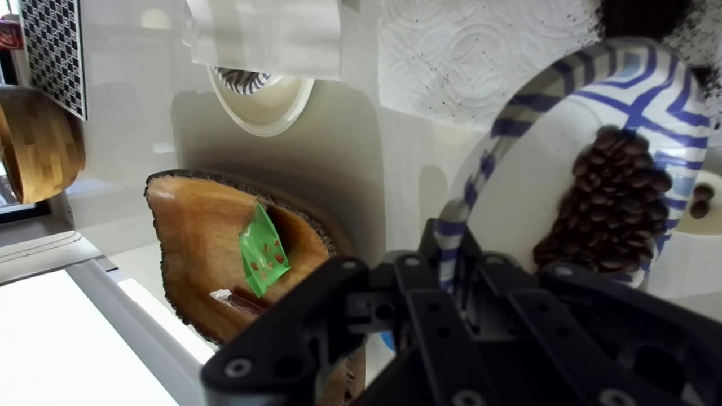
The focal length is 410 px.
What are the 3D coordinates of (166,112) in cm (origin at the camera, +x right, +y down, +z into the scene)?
(-32.1, -14.9, 67.1)

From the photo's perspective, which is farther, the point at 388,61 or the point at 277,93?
the point at 277,93

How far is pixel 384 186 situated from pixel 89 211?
1136 mm

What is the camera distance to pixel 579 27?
0.25m

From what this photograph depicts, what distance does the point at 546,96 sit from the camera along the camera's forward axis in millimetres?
133

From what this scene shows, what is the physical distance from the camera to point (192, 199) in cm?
61.8

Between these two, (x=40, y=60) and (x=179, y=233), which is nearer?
(x=179, y=233)

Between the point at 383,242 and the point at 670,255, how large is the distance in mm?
229

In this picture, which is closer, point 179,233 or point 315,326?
point 315,326

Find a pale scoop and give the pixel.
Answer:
[713, 214]

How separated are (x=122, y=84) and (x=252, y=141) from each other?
429mm

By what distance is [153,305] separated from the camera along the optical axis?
1029mm

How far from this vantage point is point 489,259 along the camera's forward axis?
0.13 meters

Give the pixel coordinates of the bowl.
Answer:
(671, 113)

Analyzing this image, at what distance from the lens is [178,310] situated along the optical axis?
65.6 cm

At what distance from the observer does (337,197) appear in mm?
437

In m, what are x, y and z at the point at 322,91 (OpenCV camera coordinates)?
(-0.042, -0.113, 0.413)

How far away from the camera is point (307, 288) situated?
11.1cm

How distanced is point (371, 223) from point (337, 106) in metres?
0.12

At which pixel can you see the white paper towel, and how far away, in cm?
[479,62], 29.8 cm
